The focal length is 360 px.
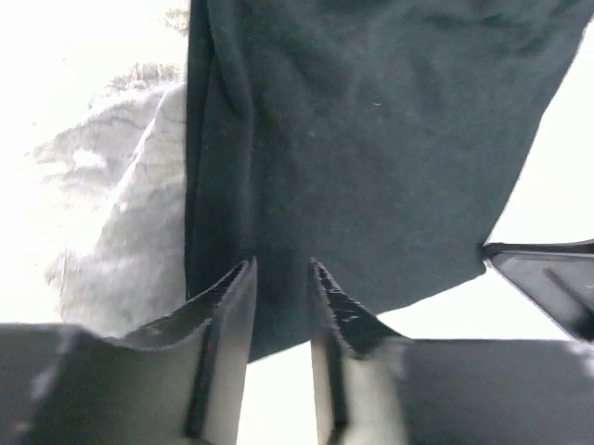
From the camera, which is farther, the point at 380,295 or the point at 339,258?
the point at 380,295

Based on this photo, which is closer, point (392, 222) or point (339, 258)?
point (339, 258)

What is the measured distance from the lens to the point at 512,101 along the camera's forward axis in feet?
0.845

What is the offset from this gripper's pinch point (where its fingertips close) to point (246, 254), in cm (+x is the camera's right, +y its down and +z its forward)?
(-1.5, -0.5, 0.7)

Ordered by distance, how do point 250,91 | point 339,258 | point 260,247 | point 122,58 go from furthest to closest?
point 339,258 → point 260,247 → point 250,91 → point 122,58

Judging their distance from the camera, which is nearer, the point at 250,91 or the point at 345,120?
the point at 250,91

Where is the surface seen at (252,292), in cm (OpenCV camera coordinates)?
(-1.6, 2.6, 13.9)

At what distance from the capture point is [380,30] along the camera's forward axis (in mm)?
156

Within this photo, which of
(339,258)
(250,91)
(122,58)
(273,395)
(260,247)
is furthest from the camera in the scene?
(273,395)

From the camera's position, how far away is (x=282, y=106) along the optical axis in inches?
5.62

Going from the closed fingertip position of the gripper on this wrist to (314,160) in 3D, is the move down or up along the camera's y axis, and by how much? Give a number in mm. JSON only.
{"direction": "up", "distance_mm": 46}

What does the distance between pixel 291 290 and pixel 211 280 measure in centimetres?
4.5

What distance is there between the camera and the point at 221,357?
0.269 feet

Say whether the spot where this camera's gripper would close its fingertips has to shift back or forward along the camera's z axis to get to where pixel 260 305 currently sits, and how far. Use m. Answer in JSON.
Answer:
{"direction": "forward", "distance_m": 0.023}

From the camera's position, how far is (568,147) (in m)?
0.369

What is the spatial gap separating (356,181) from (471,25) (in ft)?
0.342

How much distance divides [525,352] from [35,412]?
0.141 ft

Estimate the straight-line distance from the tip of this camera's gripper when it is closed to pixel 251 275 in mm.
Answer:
18

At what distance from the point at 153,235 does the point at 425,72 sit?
0.153m

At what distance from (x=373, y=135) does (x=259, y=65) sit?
73 mm

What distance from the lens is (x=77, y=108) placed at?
0.107m

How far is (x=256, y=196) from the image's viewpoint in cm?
15.1

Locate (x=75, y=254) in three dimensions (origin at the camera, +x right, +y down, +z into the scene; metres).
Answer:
(-0.074, 0.010, 0.121)

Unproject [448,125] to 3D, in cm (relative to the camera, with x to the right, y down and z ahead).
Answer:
(9.2, -6.0, 21.7)

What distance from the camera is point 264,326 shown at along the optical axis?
0.583ft

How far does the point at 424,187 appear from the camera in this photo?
0.227 m

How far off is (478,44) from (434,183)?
0.082m
